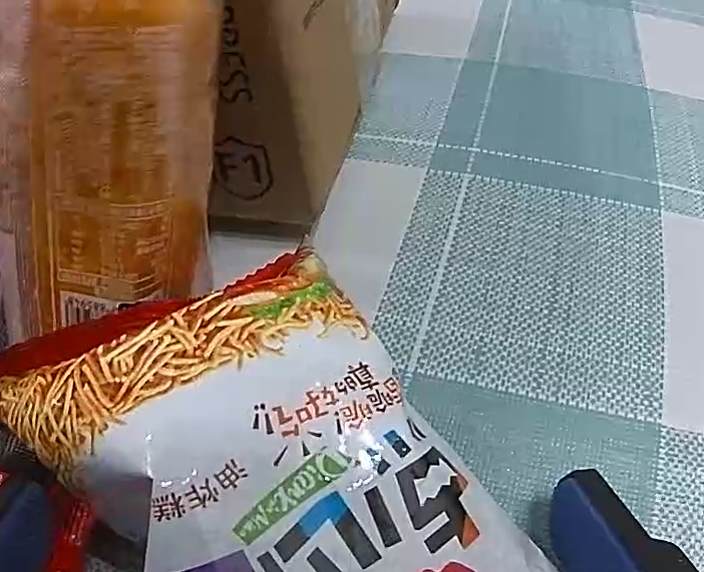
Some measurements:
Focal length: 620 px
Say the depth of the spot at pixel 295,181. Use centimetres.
The spot at pixel 295,181 sits about 17.3 centimetres away.
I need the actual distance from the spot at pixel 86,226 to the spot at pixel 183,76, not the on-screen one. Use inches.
The distance is about 1.4 inches.
